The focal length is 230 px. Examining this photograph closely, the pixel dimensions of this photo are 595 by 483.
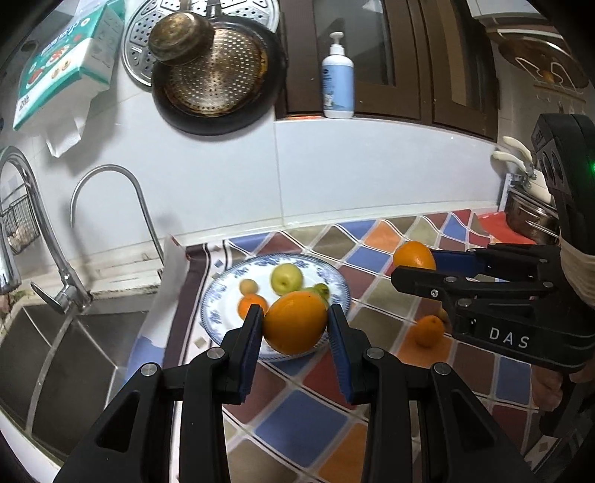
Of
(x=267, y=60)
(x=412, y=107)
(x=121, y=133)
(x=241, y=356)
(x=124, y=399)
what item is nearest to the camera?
(x=124, y=399)

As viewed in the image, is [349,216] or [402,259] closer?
[402,259]

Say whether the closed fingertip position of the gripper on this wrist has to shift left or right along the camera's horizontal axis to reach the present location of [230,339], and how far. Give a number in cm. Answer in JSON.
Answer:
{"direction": "left", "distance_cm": 2.7}

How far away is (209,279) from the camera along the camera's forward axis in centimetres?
39.0

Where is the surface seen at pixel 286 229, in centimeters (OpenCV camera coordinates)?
(-1.5, -4.4, 43.9)

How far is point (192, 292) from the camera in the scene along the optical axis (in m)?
0.360

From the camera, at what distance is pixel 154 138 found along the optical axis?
1.039ft

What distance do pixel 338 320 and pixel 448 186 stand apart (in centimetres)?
57.8

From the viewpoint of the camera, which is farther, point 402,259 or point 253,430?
point 253,430

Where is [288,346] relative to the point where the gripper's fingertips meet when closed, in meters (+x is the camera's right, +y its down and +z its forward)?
(-0.003, 0.011, -0.024)

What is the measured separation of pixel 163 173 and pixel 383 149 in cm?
43.4

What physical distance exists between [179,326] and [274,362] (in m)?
0.160

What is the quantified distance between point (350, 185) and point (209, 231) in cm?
30.0

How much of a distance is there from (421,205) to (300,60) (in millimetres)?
433

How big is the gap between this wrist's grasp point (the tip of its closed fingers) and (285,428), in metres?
0.147

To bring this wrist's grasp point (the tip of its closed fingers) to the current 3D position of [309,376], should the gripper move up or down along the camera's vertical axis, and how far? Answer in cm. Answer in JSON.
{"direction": "down", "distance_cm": 10.4}

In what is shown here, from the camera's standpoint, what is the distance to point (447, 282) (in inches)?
4.27

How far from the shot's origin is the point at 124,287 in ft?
1.277

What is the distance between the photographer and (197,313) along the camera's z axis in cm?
32.1

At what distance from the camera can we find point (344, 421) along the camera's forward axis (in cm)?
17.8

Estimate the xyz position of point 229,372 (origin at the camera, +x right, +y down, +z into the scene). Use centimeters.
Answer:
(-2.2, 4.1, 6.9)

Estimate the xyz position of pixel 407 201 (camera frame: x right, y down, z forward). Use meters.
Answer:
(0.267, -0.119, 0.484)

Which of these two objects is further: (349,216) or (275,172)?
(349,216)

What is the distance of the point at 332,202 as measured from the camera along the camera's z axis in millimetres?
453

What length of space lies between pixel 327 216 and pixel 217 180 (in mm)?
229

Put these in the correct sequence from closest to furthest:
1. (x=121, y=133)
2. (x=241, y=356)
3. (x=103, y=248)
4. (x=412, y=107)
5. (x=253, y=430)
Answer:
(x=241, y=356) → (x=253, y=430) → (x=121, y=133) → (x=103, y=248) → (x=412, y=107)

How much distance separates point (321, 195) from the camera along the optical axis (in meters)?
0.442
